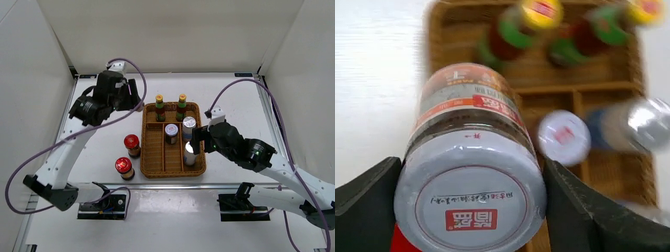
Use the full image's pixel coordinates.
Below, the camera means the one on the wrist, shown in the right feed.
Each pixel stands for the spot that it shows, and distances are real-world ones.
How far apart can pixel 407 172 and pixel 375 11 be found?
0.389 m

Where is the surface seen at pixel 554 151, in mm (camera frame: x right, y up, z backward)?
(59, -29, -393)

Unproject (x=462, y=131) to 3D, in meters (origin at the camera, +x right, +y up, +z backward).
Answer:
(-0.015, -0.002, -0.129)

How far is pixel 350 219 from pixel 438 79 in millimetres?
107

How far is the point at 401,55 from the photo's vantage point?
0.452 meters

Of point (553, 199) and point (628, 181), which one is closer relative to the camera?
point (553, 199)

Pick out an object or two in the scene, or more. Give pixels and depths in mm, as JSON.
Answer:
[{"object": "grey-lidded jar", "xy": [470, 208], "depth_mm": 132}]

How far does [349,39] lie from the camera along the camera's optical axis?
43.4cm

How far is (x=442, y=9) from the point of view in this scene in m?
0.410

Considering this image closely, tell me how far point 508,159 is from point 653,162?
0.411 meters

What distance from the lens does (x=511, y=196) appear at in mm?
132

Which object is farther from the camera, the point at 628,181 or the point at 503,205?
the point at 628,181

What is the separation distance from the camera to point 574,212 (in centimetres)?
9.5

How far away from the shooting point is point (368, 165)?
1.417 feet

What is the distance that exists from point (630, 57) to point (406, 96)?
1.045 feet

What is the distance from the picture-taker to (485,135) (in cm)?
12.9

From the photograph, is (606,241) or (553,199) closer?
(606,241)

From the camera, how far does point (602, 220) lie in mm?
82
